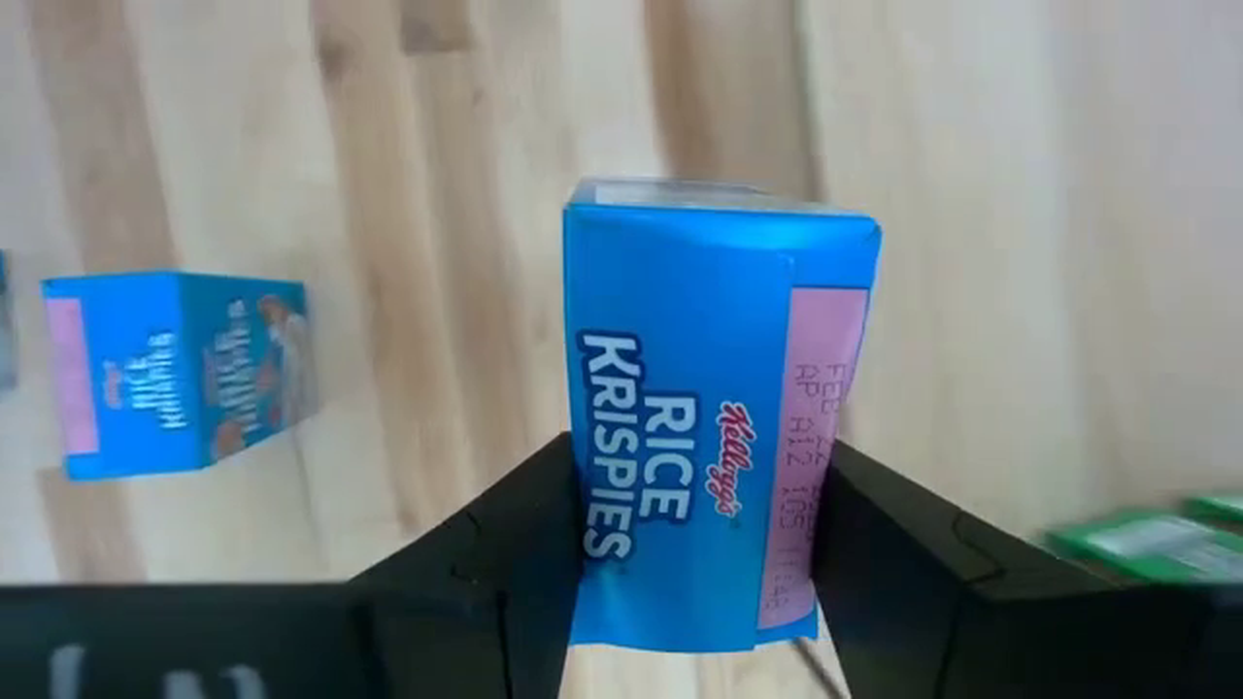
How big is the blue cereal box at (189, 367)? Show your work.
True size ~ 11.2 cm
Opposite edges: (57, 380), (309, 357)
Size in the image = sqrt((309 - 57)**2 + (380 - 357)**2) = 253 px
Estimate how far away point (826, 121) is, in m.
0.213
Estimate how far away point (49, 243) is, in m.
0.319
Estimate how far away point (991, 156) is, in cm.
22.1
